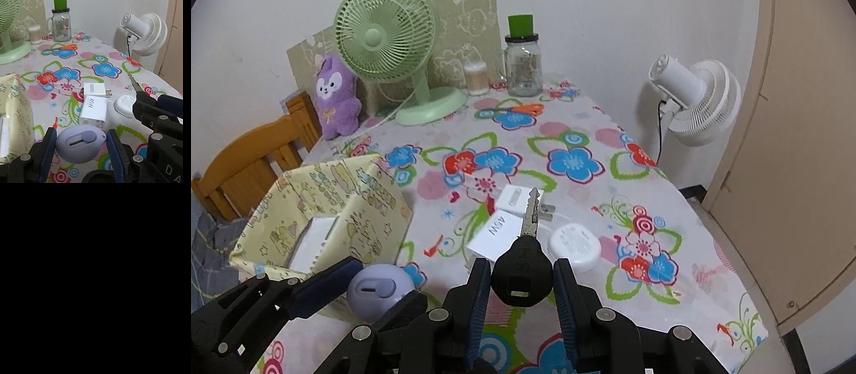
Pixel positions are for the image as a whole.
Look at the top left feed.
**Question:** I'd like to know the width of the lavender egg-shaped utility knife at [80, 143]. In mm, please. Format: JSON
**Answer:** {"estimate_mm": 37}

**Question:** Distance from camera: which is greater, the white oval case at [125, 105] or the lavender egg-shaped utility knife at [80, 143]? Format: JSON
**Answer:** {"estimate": "white oval case"}

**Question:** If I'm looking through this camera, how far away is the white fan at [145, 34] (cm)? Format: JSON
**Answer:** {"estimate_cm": 68.5}

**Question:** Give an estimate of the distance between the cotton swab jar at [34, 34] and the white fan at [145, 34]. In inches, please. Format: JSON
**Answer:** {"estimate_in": 23.6}

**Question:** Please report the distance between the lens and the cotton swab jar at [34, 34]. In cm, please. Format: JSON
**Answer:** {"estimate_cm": 53.0}

